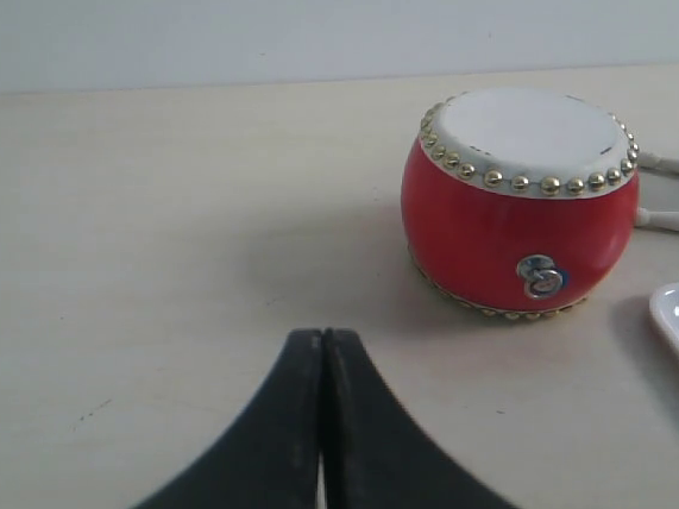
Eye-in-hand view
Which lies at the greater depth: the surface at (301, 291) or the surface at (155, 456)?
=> the surface at (301, 291)
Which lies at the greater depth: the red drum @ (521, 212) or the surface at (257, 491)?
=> the red drum @ (521, 212)
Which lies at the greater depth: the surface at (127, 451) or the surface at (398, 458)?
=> the surface at (127, 451)
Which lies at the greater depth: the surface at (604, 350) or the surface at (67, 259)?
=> the surface at (67, 259)
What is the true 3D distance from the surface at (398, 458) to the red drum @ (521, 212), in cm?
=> 24.7 cm
